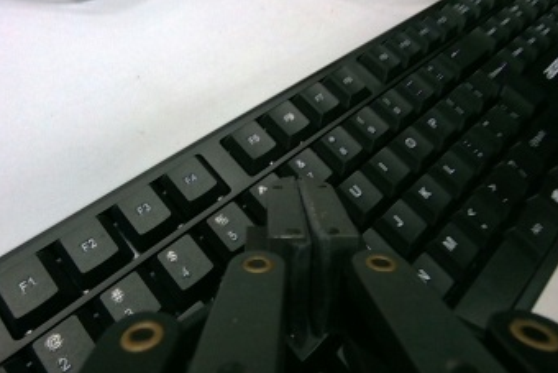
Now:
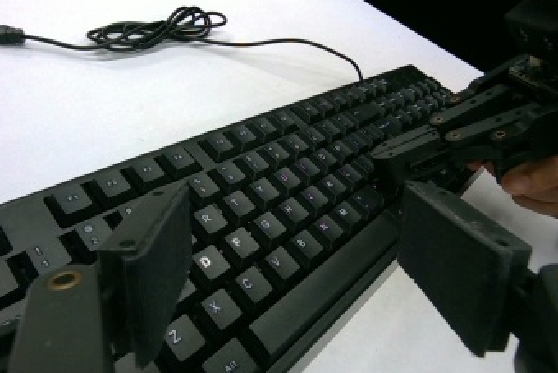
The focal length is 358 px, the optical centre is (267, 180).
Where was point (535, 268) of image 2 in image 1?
out of view
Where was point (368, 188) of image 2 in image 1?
[483, 190]
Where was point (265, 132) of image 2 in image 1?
[321, 110]
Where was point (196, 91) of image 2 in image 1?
[214, 36]
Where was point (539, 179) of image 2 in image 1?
out of view
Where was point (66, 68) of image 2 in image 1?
[27, 21]
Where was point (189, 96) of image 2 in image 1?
[205, 46]
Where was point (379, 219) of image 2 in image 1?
[505, 248]
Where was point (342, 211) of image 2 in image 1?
[448, 242]
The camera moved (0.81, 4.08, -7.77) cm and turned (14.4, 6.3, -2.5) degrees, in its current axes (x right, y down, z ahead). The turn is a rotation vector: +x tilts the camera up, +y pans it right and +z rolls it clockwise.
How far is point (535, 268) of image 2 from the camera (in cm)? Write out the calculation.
Same point in image 1: out of view, so can't triangulate
Estimated depth ≈ 25.6 cm
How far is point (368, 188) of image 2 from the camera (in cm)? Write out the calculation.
Same point in image 1: (483, 190)
Lens distortion: small
Corrected for the turn = (483, 190) rotated by (-14.4, -6.3, 2.5) degrees = (437, 288)
Shift in y = 288 − 188 = 100 px
Pixels from centre = 288 − 180 = 108 px
Depth = (focal length × move down − pixels from centre × move ahead) / shift = (358 × 4.08 − 108 × (-7.77)) / 100 = (1460.64 − (-839.16)) / 100 = 2299.8 / 100 = 23.0 cm
